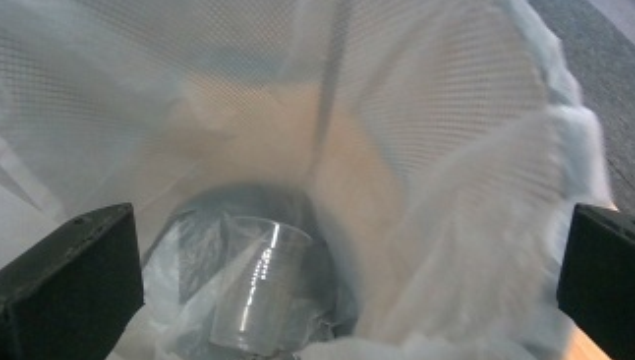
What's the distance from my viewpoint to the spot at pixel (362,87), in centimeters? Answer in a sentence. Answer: The range from the camera to the spot at pixel (362,87) is 24.0cm.
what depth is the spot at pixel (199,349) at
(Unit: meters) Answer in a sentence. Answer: Looking through the camera, the spot at pixel (199,349) is about 0.319m away.
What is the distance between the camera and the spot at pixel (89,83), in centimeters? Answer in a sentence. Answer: The camera is separated from the spot at pixel (89,83) by 21.7cm.
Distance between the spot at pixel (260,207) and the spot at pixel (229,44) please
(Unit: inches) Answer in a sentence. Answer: A straight line from the spot at pixel (260,207) to the spot at pixel (229,44) would be 6.4in long.
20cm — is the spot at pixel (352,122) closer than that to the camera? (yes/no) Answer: no
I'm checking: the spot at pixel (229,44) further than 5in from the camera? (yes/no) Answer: yes
